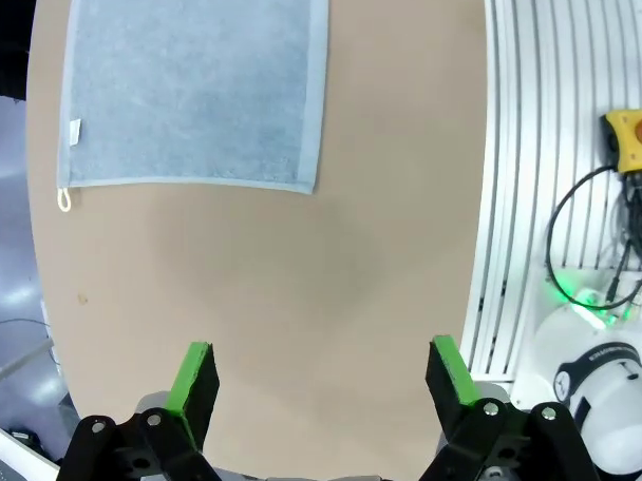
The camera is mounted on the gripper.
Operator: camera to the yellow emergency-stop box near (x=634, y=139) distance pls
Report lengths in cm.
Robot: Around 35.6 cm.
Operator: Judge whether point (x=413, y=377) lies more than 93 cm away from the camera. (yes/no)
Robot: No.
Operator: how far is it the towel near (x=190, y=83) to point (x=184, y=261)
Report lengths in cm.
Robot: Around 19.7 cm.
Operator: Is point (x=11, y=178) nearer the camera than the towel near (x=190, y=83), or is it the reverse?
Robot: The towel near (x=190, y=83).
